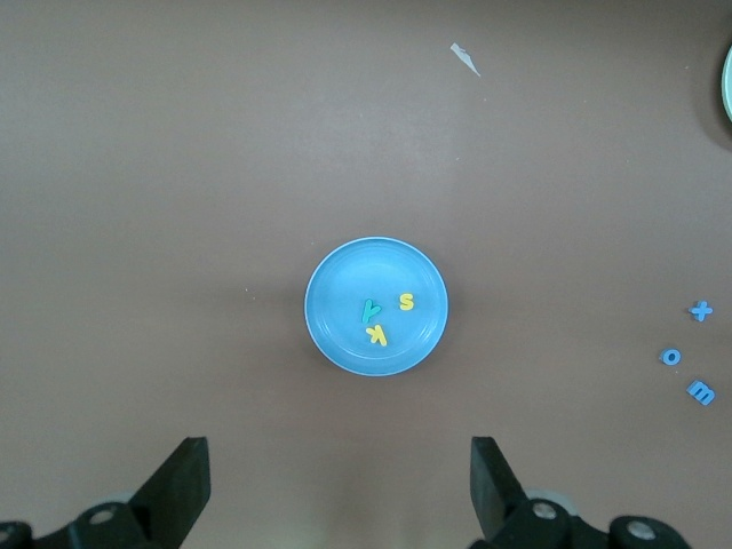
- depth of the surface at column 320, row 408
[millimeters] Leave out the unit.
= 666
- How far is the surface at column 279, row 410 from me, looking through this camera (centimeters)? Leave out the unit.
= 66.6
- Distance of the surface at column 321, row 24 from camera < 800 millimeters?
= yes
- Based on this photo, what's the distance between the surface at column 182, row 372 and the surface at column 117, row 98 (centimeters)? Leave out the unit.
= 38.9
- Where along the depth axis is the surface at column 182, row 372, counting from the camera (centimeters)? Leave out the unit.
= 65.4
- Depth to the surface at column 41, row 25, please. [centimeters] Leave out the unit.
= 56.8
